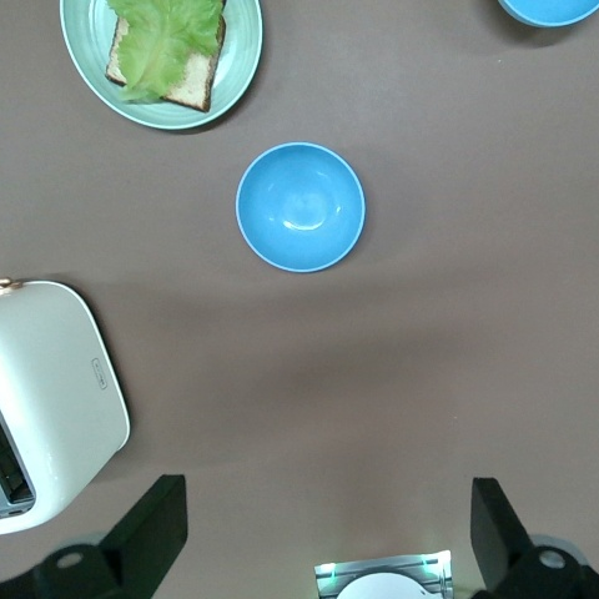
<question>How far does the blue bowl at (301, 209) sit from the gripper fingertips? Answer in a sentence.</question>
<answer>The blue bowl at (301, 209) is 426 mm away.</answer>
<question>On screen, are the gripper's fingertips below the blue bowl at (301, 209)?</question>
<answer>Yes.</answer>
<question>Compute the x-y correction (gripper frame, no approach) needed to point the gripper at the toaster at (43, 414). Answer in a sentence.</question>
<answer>The gripper should go 298 mm left and 70 mm down.</answer>
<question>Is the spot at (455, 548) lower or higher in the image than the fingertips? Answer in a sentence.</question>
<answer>In the image, the spot at (455, 548) appears lower than the fingertips.</answer>
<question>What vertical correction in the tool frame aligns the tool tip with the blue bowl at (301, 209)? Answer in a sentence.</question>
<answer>It's 137 mm up in the gripper's frame.</answer>
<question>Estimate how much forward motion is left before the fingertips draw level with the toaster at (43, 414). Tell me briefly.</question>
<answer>293 mm.</answer>
